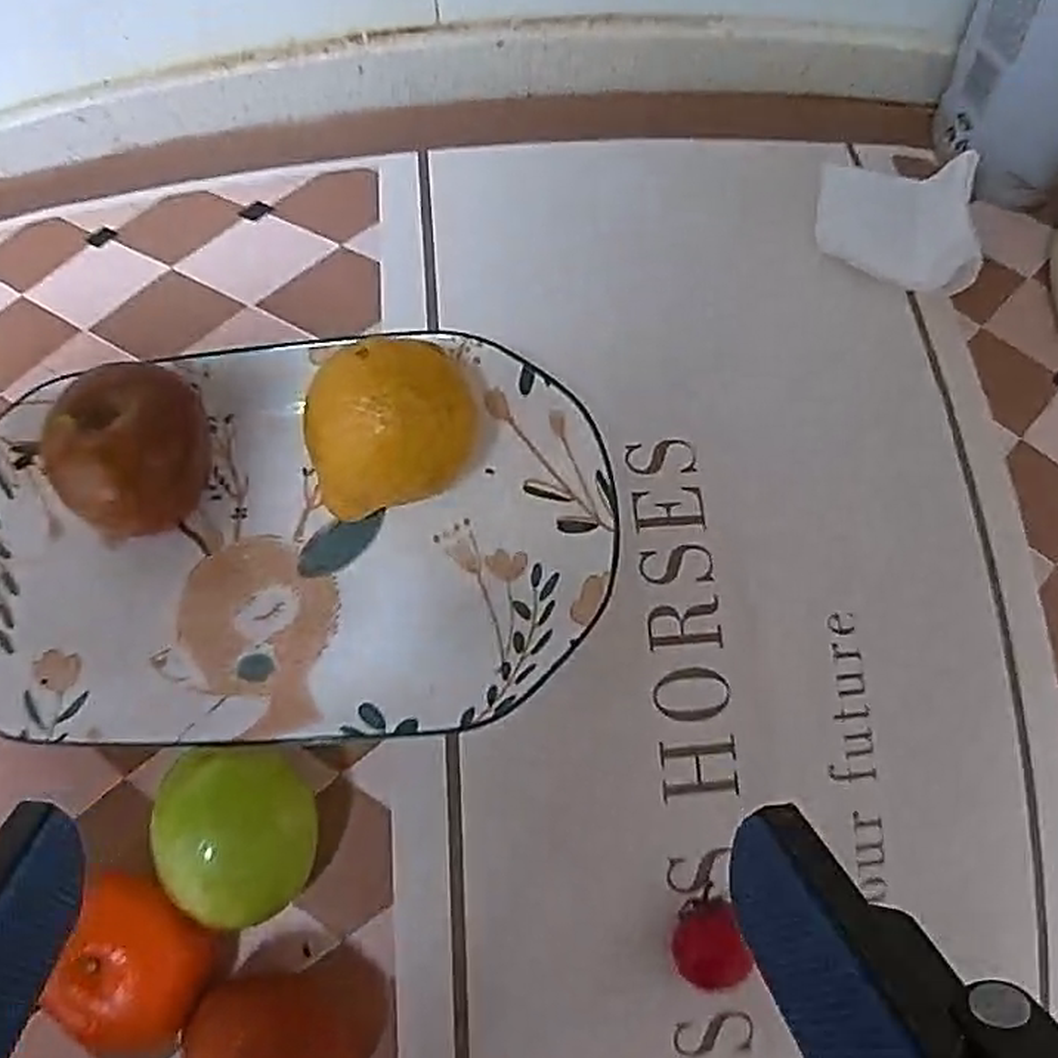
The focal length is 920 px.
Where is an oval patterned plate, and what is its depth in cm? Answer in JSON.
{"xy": [500, 584], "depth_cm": 33.7}
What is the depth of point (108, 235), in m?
0.437
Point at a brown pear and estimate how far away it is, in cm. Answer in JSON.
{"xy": [126, 446], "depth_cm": 31.5}
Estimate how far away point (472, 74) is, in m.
0.422
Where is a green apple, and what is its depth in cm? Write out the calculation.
Location: (234, 838)
Edge pixels: (149, 840), (319, 840)
Span in the image = 319 − 149 = 170 px
Real span ≈ 5.6 cm
Depth = focal length × real span ÷ span in the image = 920 × 5.6 ÷ 170 = 30.3 cm
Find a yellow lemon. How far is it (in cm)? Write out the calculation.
Location: (392, 424)
Edge pixels: (305, 444), (480, 395)
Span in the image = √((480 − 305)² + (444 − 395)²) = 182 px
Real span ≈ 6.3 cm
Depth = focal length × real span ÷ span in the image = 920 × 6.3 ÷ 182 = 31.8 cm
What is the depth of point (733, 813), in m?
0.306
